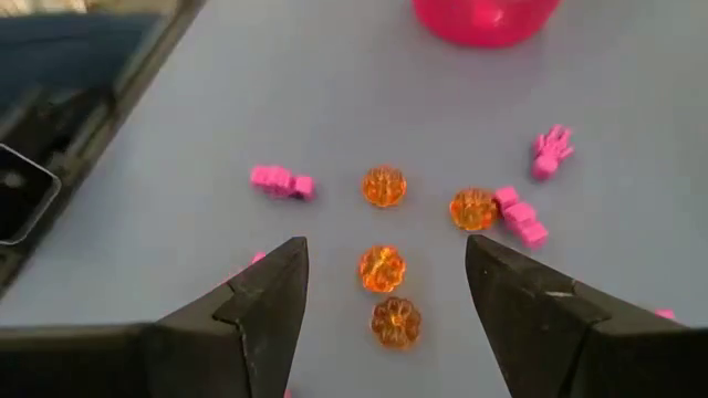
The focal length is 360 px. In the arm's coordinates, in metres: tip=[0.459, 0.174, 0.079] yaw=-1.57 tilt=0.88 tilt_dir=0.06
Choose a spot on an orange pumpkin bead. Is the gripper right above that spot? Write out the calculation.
Orange pumpkin bead: pixel (396, 315)
Where the gripper would land: (385, 312)
Offset right in the image ≈ 0.005 m
Offset up in the image ≈ -0.002 m
Image right, in the arm's axes = (cos(yaw), sin(yaw)) = (cos(-1.57), sin(-1.57)) = (0.001, -1.000)
Image up, in the arm's axes = (-sin(yaw), cos(yaw)) = (1.000, 0.001)
Move = offset right × image right + offset up × image up = 0.005 × (0.001, -1.000) + (-0.002) × (1.000, 0.001) = (-0.002, -0.005) m
New position = tip + move = (0.459, 0.174) + (-0.002, -0.005) = (0.457, 0.169) m
Distance to move = √((-0.002)² + (-0.005)²) = 0.005 m
Lined up (within 0.02 m)? 0.005 < 0.02, so yes
